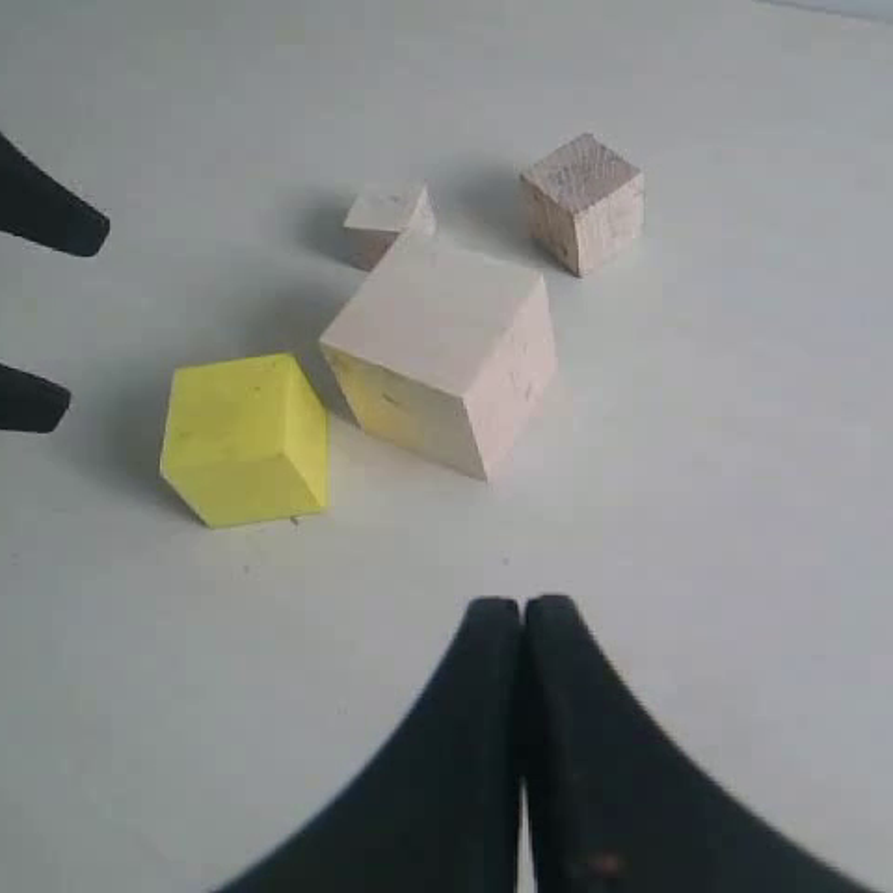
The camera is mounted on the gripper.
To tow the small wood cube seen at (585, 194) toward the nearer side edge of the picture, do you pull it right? yes
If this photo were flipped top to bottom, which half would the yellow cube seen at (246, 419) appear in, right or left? left
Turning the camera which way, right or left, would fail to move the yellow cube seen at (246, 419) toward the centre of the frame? right
